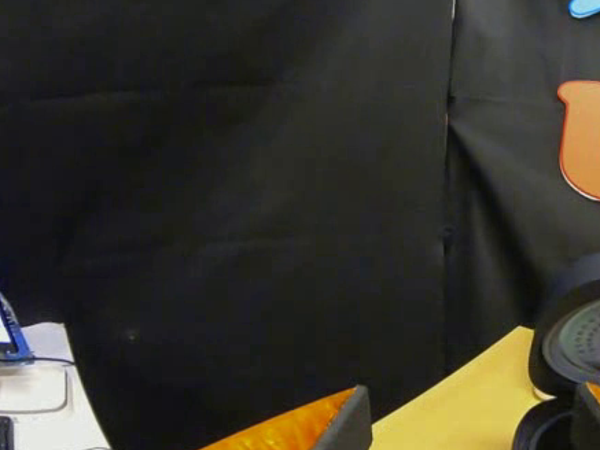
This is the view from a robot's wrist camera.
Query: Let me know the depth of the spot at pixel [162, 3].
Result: It's about 65 centimeters away.
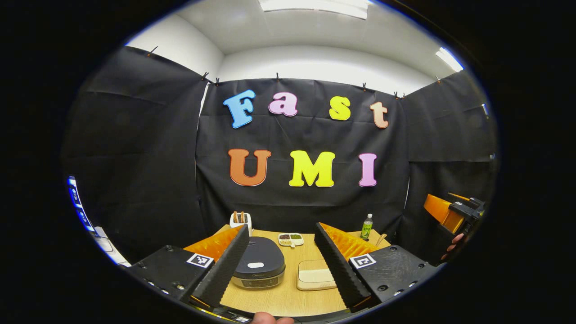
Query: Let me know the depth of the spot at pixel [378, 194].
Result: It's about 94 centimeters away.
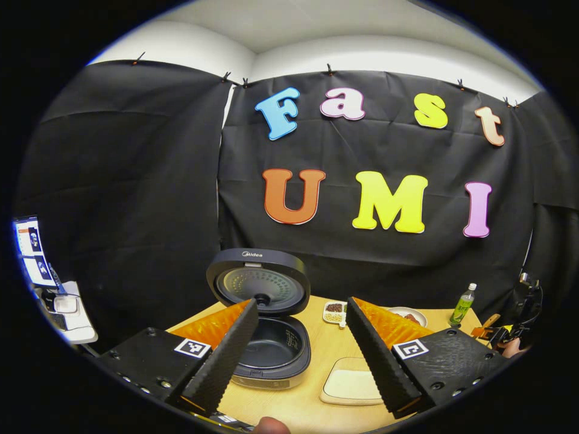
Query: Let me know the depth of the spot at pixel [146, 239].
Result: It's about 69 centimeters away.
